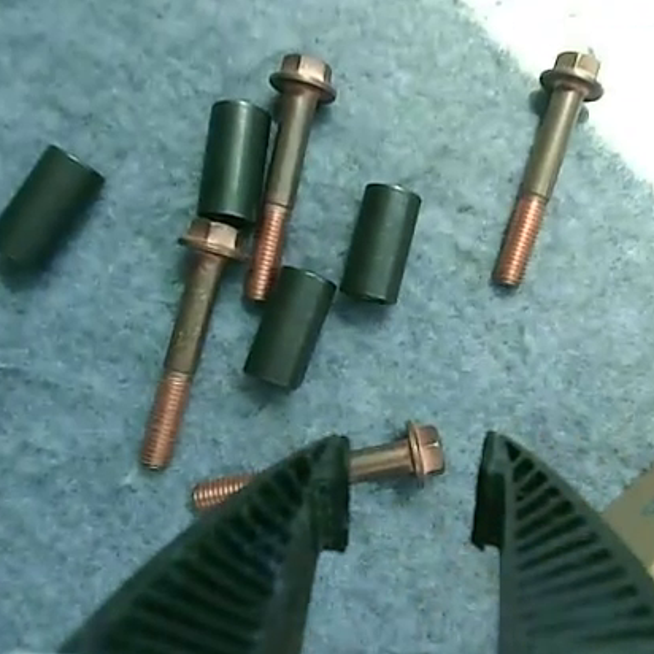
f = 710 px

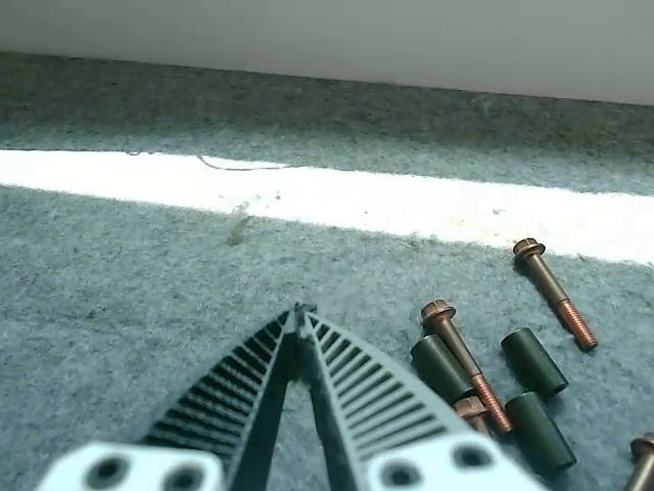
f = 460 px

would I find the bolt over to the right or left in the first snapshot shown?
Right.
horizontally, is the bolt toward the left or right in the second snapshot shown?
Right.
